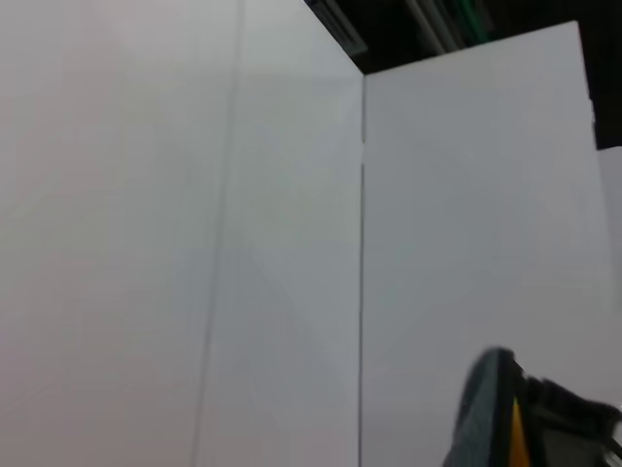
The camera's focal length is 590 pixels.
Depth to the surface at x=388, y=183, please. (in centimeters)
110.9 cm

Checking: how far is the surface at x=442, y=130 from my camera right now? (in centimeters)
109.7 cm

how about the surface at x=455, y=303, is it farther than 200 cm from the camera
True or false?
false

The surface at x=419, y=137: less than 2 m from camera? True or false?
true

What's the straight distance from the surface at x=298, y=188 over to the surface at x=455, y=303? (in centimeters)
32.1 cm

